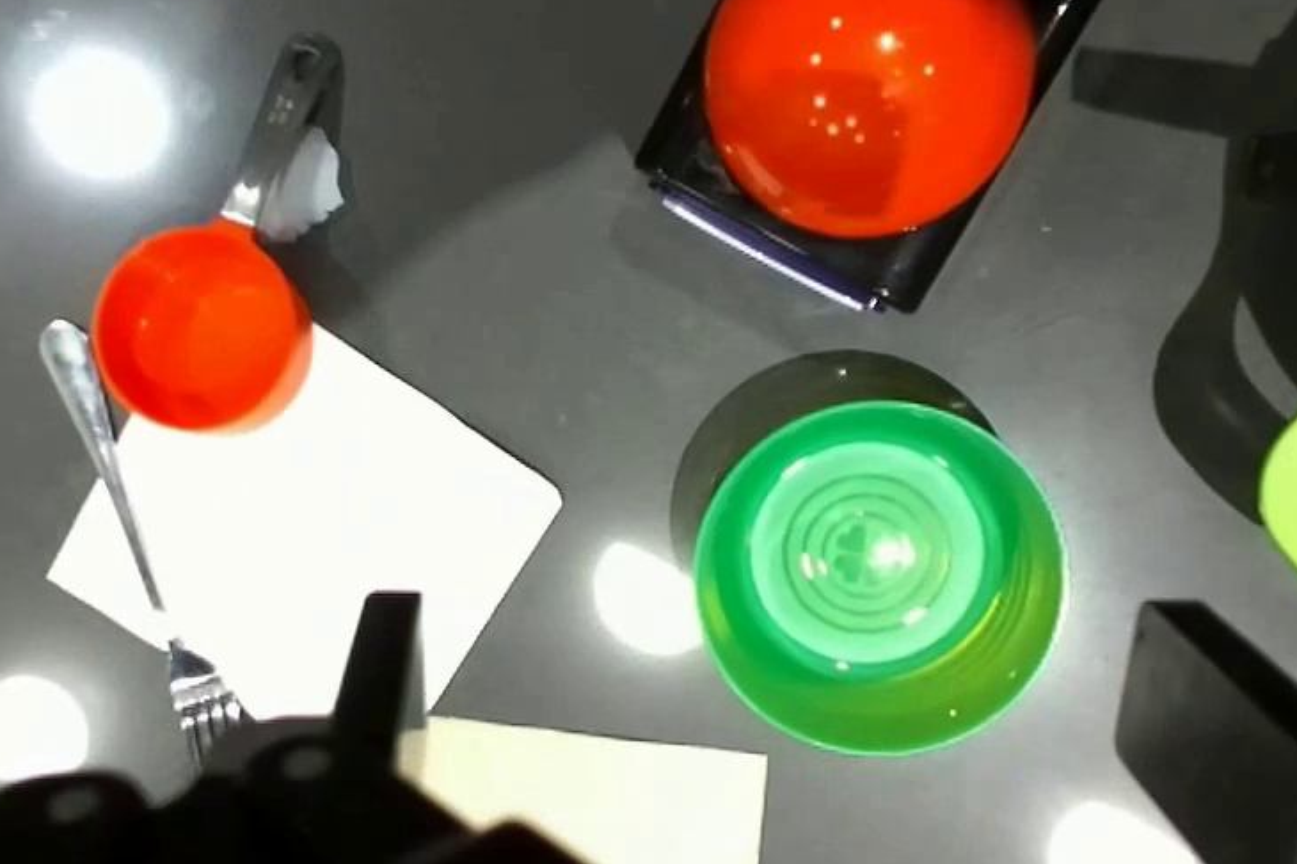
<question>Is the small green bowl @ 875,569 narrow enough to go between the gripper's fingers at their full opening of 6.5 cm?</question>
<answer>No.</answer>
<question>With the wrist camera held in place, toward which side should the small green bowl @ 875,569 be moved to centre it horizontally in the image?</question>
<answer>Left.</answer>
